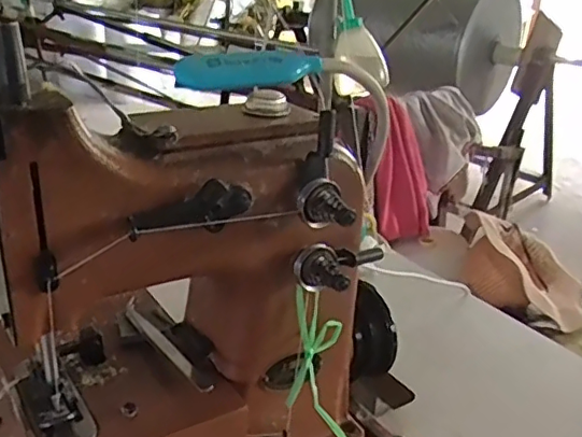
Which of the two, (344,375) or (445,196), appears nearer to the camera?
(344,375)

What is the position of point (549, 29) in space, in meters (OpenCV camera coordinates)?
(1.078, -0.789, 2.563)

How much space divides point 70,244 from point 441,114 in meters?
1.100

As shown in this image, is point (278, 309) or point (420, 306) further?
point (420, 306)

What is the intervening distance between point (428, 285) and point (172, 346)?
1.214 feet

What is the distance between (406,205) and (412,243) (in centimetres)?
8.2

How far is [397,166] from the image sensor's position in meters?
1.206

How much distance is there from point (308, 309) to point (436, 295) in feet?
1.099

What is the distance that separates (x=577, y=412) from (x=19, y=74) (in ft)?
2.088

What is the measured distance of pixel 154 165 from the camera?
14.02 inches

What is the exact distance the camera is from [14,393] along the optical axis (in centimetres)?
41.3

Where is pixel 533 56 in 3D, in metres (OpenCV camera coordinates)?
(0.932, -0.623, 2.363)

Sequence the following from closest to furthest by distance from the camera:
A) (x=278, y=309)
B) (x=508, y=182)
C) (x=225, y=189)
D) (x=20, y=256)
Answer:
(x=20, y=256), (x=225, y=189), (x=278, y=309), (x=508, y=182)

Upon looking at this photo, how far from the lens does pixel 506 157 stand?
228.4 centimetres

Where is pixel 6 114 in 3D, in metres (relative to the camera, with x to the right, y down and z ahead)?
(-0.139, -0.051, 0.299)

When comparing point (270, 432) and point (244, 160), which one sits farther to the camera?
point (270, 432)

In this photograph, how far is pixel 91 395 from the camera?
41.6cm

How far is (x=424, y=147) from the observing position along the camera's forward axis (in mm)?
1257

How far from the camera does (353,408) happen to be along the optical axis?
0.543 metres

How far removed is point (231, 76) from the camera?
34.5cm

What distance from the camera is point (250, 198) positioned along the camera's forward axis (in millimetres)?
378

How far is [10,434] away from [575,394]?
0.564 metres

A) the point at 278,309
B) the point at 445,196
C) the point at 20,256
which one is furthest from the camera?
the point at 445,196
